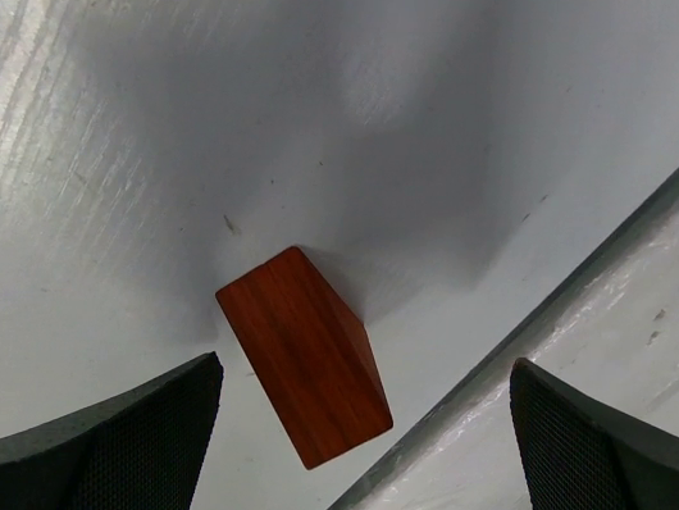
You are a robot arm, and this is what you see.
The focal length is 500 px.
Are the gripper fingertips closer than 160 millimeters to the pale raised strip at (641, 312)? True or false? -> true
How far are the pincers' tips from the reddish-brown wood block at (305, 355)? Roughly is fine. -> 18 millimeters
